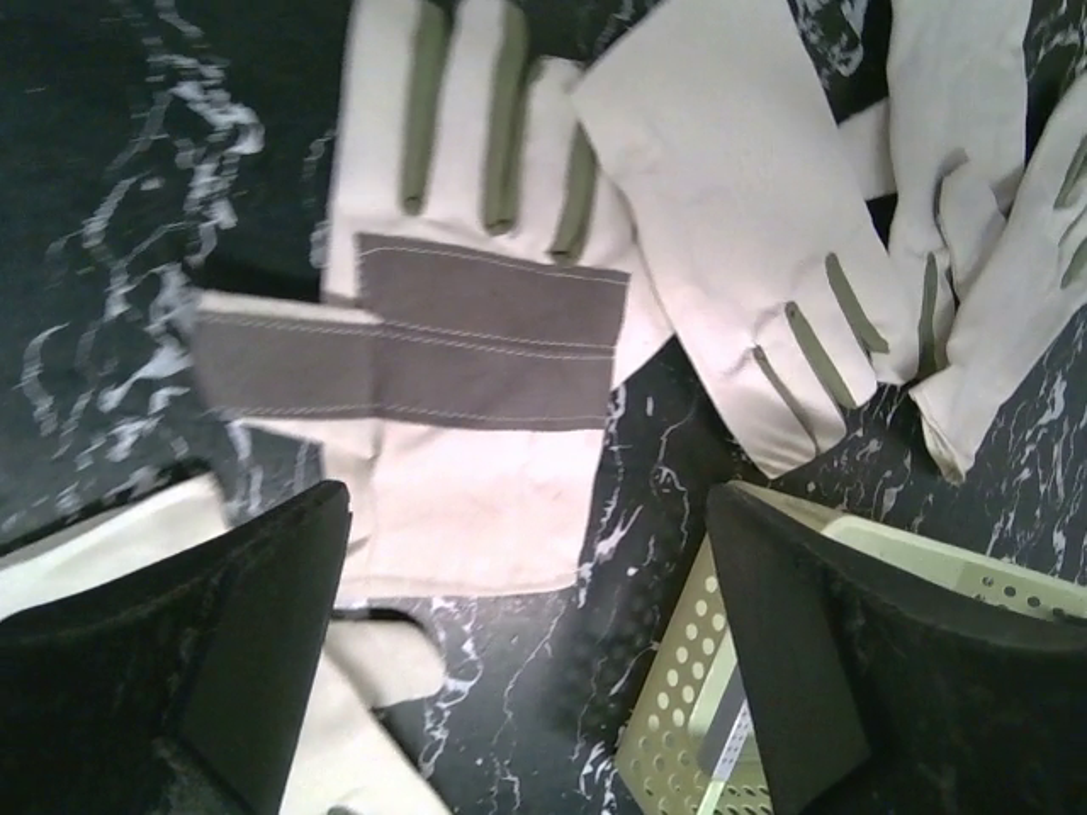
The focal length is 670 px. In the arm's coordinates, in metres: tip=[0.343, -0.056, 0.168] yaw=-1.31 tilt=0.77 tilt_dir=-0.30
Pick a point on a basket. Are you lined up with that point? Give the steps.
Basket: pixel (692, 669)
Going straight down, the gripper lands at: (371, 386)
Offset right in the image ~ 0.161 m
Offset up in the image ~ -0.169 m
Image right, in the arm's axes = (cos(yaw), sin(yaw)) = (cos(-1.31), sin(-1.31)) = (0.258, -0.966)
Image up, in the arm's axes = (-sin(yaw), cos(yaw)) = (0.966, 0.258)
Move = offset right * image right + offset up * image up = 0.161 * (0.258, -0.966) + (-0.169) * (0.966, 0.258) = (-0.122, -0.199) m
Goal = tip + move = (0.343, -0.056) + (-0.122, -0.199) = (0.221, -0.255) m
Distance to move = sqrt((-0.122)**2 + (-0.199)**2) = 0.233 m
Lined up (within 0.02 m)? 0.233 >= 0.02, so no
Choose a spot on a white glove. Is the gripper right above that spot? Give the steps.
White glove: pixel (1025, 296)
Going straight down, the gripper lands at: (371, 386)
Offset right in the image ~ 0.432 m
Offset up in the image ~ 0.025 m
Image right, in the arm's axes = (cos(yaw), sin(yaw)) = (cos(-1.31), sin(-1.31)) = (0.258, -0.966)
Image up, in the arm's axes = (-sin(yaw), cos(yaw)) = (0.966, 0.258)
Move = offset right * image right + offset up * image up = 0.432 * (0.258, -0.966) + 0.025 * (0.966, 0.258) = (0.136, -0.411) m
Goal = tip + move = (0.343, -0.056) + (0.136, -0.411) = (0.479, -0.467) m
Distance to move = sqrt(0.136**2 + (-0.411)**2) = 0.433 m
Lined up (within 0.02 m)? 0.433 >= 0.02, so no
